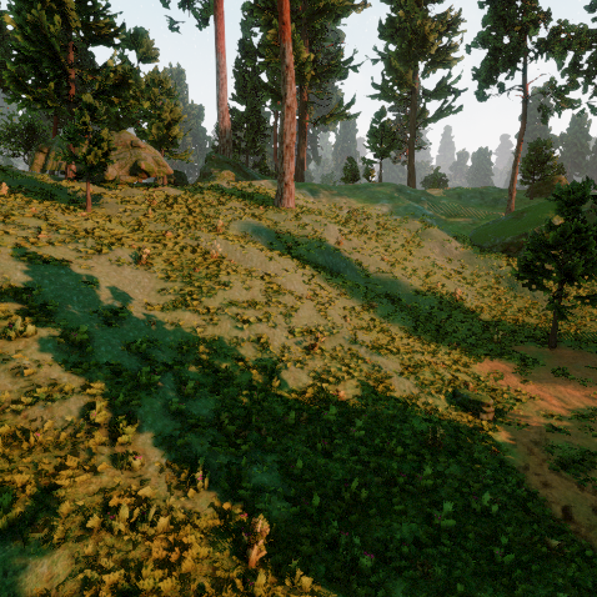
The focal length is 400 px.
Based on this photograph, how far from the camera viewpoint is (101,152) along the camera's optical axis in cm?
2034

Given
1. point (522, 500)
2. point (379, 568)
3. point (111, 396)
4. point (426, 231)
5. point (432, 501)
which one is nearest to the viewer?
point (379, 568)

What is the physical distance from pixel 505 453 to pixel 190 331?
1159cm

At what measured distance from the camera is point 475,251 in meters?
32.5

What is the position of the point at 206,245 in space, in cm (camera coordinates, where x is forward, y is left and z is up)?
(2100, 494, 286)

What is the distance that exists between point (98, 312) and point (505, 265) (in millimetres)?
28108

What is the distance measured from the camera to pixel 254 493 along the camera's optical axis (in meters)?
9.00

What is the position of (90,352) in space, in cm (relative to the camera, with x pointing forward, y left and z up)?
(1074, 568, -146)

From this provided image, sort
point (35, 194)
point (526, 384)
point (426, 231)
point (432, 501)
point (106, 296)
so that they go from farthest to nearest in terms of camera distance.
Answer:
1. point (426, 231)
2. point (35, 194)
3. point (526, 384)
4. point (106, 296)
5. point (432, 501)

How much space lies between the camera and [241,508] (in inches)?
336

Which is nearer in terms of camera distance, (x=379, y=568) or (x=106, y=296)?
(x=379, y=568)

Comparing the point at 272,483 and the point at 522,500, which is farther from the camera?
the point at 522,500

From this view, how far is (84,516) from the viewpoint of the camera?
22.5 ft

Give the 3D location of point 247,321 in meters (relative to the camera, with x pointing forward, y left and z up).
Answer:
(15.91, 2.05, -0.89)

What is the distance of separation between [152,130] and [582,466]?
130 feet

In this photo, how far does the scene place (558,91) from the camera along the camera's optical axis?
34.0m

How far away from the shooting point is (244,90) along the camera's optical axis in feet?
191

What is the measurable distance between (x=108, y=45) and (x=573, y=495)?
3537 cm

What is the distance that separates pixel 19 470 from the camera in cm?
711

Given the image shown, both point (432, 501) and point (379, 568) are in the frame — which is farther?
point (432, 501)

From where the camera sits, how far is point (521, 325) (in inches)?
975

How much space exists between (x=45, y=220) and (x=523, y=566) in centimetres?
1987

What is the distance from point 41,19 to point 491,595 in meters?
31.8
